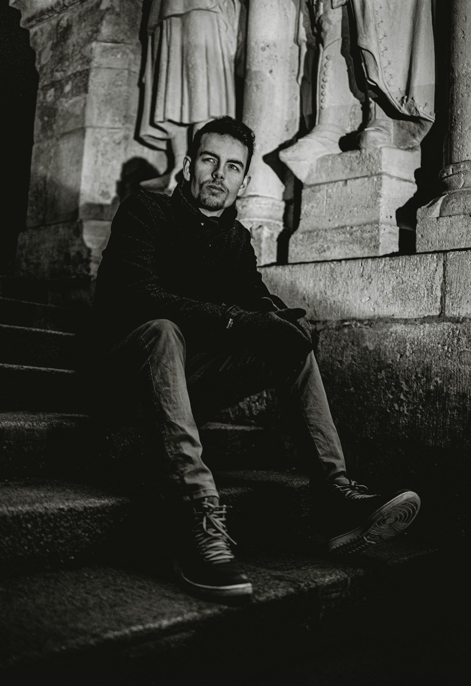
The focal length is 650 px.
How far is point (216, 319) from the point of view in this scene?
2.32 metres

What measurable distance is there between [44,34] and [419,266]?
11.9 ft

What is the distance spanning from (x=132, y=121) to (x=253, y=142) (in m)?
2.12

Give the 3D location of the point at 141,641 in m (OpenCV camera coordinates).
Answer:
(-0.23, 0.72, 1.57)

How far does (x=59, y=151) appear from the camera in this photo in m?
4.69

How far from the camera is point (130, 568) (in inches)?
79.4

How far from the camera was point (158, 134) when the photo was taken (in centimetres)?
446

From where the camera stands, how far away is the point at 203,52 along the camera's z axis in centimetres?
415

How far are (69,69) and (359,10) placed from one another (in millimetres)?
2211

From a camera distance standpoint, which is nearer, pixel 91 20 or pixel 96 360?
pixel 96 360

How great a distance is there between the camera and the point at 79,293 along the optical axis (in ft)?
14.4

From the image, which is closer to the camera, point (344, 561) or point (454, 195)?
point (344, 561)

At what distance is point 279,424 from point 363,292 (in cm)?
77

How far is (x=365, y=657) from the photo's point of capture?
201 centimetres

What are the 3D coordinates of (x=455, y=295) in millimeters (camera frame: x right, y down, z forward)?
(957, -206, 2852)

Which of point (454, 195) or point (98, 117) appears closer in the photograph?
point (454, 195)

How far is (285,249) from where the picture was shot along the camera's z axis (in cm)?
379

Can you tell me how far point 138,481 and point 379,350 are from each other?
1.29 metres

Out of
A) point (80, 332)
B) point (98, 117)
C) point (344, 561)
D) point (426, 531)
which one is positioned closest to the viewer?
point (344, 561)

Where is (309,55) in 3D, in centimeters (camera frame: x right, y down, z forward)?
(45, -177, 403)

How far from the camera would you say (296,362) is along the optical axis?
7.77ft

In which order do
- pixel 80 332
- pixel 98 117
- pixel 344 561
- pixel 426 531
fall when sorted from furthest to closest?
pixel 98 117 → pixel 80 332 → pixel 426 531 → pixel 344 561

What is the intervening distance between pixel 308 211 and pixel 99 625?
104 inches
